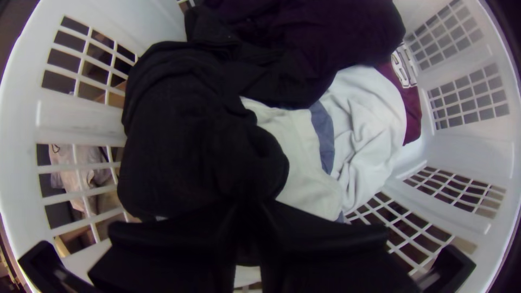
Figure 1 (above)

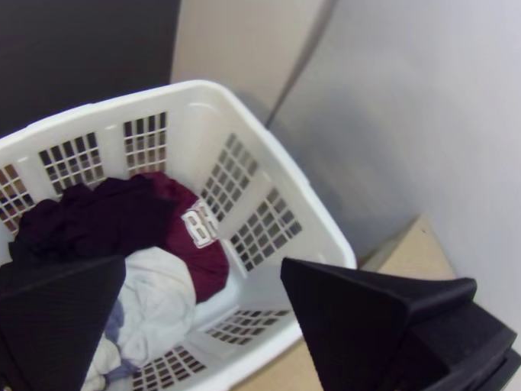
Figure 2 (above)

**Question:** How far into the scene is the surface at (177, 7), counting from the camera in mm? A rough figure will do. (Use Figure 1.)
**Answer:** ~197 mm

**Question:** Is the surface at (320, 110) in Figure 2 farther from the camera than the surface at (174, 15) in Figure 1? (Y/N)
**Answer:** Y

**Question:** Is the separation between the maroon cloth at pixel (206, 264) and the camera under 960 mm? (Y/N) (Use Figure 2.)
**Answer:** Y

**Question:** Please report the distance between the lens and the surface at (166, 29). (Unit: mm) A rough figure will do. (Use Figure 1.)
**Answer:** ~206 mm

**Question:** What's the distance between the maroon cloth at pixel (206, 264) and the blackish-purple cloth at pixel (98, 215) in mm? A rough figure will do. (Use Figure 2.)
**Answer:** ~230 mm

